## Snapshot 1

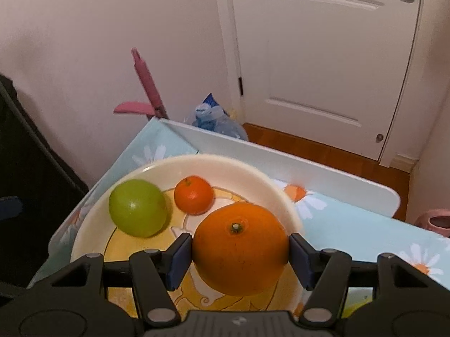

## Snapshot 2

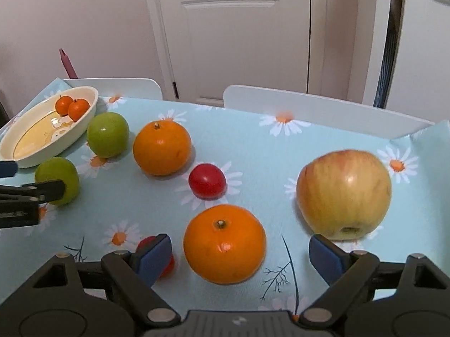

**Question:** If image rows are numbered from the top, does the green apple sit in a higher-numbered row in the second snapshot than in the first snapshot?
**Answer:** No

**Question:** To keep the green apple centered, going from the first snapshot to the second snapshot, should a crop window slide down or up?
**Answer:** Up

